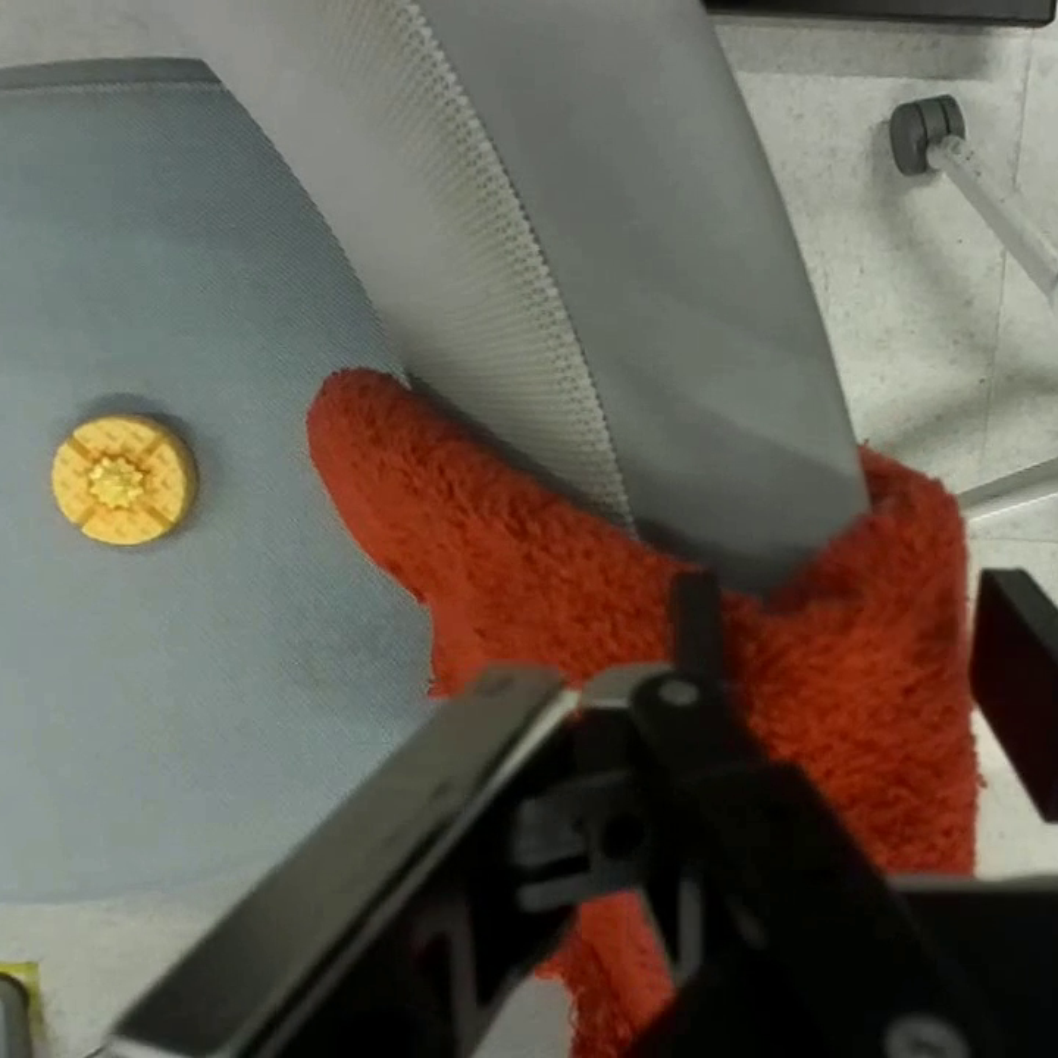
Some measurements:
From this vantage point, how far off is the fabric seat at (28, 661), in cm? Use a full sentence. The camera is separated from the fabric seat at (28, 661) by 62.7 cm.
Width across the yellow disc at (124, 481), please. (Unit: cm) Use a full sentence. The true width of the yellow disc at (124, 481) is 7.5 cm.
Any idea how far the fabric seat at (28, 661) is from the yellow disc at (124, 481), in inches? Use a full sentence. The distance of the fabric seat at (28, 661) from the yellow disc at (124, 481) is about 5.2 in.
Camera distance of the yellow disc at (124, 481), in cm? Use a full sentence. In camera coordinates, the yellow disc at (124, 481) has a depth of 59.3 cm.
